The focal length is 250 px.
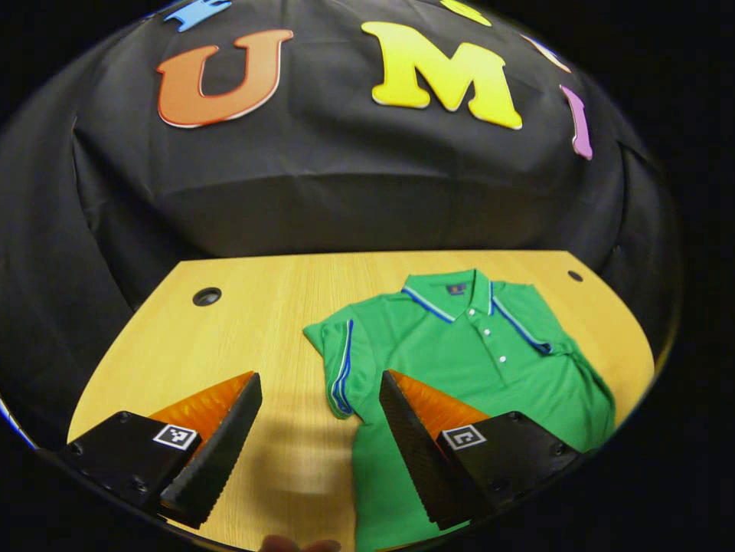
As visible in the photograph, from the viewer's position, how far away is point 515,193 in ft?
1.471

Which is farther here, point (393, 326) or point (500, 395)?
point (393, 326)

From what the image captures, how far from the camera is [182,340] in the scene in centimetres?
24.9

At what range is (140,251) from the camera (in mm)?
383

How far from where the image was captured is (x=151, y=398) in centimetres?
16.0

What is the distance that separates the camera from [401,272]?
0.440 metres

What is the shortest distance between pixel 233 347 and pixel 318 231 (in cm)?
28.9

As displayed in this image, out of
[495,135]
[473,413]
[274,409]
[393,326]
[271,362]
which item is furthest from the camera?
[495,135]

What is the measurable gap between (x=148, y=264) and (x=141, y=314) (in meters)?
0.227

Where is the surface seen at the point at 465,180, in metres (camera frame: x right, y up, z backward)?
(0.202, 0.212, -0.428)

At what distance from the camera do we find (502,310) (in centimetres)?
34.0

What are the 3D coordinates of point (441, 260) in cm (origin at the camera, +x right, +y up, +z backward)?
(15.3, 3.6, -48.7)

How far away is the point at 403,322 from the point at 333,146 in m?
0.344

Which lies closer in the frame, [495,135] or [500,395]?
[500,395]

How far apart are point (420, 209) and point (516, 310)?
10.77 inches

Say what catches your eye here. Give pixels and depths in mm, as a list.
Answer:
- shirt (473, 359): 257 mm
- counter (237, 337): 274 mm
- small dark label (457, 288): 395 mm

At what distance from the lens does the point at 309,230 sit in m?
0.450

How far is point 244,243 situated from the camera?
442 millimetres
